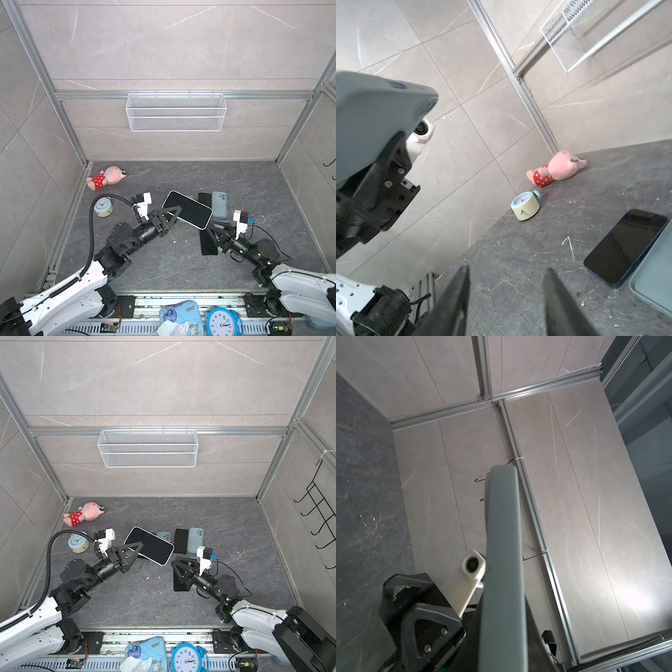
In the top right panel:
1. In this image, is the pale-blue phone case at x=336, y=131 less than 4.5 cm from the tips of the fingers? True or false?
False.
